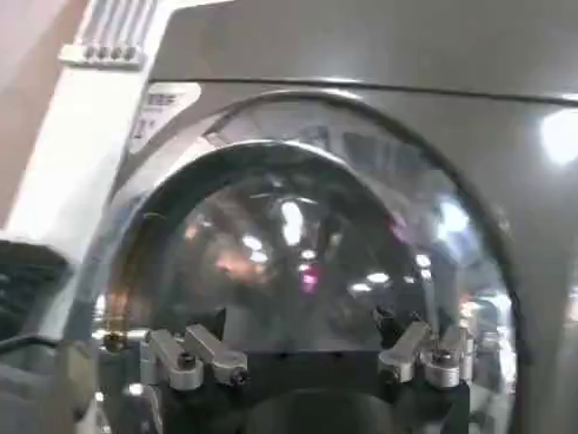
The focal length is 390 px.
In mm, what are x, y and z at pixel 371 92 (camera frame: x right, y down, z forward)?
(100, -150, 469)

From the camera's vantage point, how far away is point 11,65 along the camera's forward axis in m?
1.43

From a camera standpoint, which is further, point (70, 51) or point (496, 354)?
point (70, 51)

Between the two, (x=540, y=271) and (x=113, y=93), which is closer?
(x=540, y=271)

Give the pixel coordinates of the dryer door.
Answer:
[304, 237]

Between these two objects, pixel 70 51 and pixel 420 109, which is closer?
pixel 420 109

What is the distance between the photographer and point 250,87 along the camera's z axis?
519 millimetres

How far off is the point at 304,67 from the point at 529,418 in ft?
1.49

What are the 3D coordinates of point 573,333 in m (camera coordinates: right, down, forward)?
(0.271, 0.110, 0.364)

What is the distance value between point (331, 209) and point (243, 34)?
11.64 inches

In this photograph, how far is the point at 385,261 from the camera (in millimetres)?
409

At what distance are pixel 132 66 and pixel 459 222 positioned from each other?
174.6 centimetres

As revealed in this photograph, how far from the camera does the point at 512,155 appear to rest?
0.41 metres

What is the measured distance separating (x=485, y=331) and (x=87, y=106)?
193.0 centimetres

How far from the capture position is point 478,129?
1.391ft

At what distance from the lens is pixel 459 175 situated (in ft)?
1.30

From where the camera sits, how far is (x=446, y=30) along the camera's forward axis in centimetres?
45.9

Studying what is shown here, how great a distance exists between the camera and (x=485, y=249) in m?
0.37
